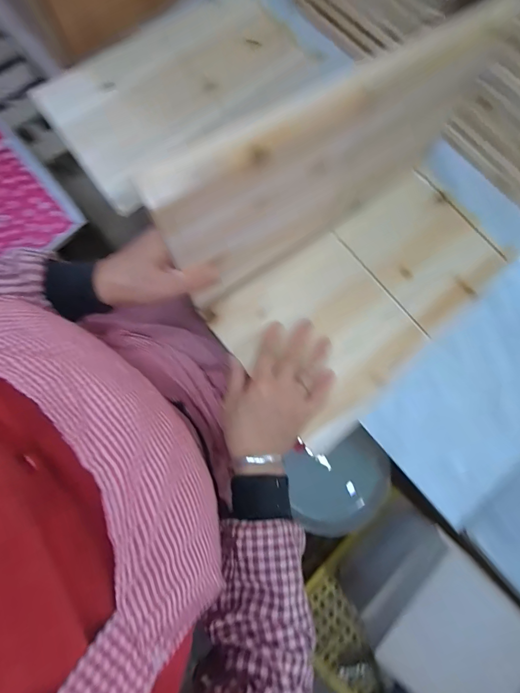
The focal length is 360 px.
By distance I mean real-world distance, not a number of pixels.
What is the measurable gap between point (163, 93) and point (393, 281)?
418 millimetres

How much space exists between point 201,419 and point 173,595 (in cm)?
30.9

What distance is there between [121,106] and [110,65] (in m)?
0.066

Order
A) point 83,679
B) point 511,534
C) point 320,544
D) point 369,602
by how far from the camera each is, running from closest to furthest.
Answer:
1. point 83,679
2. point 511,534
3. point 369,602
4. point 320,544

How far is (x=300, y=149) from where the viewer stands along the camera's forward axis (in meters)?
0.291

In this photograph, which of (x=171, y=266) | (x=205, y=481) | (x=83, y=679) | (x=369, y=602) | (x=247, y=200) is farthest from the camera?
(x=369, y=602)

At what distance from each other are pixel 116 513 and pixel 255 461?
7.48 inches

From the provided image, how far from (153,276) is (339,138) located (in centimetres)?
20.5

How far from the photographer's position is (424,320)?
445 millimetres

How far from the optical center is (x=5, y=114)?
1.241 m

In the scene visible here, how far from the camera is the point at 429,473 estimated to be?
42.6 cm

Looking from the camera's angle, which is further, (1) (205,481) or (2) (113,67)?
(2) (113,67)

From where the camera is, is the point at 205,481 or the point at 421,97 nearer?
the point at 205,481

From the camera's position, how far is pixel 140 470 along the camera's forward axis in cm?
21.6

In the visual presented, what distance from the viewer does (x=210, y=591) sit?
0.755 feet

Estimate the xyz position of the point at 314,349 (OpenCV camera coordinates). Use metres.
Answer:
(0.065, 0.004, 0.426)

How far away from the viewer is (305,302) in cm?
44.8

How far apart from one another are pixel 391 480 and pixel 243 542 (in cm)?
51.3

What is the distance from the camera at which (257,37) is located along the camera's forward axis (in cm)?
51.0

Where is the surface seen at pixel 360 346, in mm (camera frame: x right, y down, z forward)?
(125, 0, 442)

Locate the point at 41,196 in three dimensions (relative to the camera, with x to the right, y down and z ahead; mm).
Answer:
(-491, -337, 804)

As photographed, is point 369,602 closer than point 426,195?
No

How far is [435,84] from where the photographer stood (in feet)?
1.050
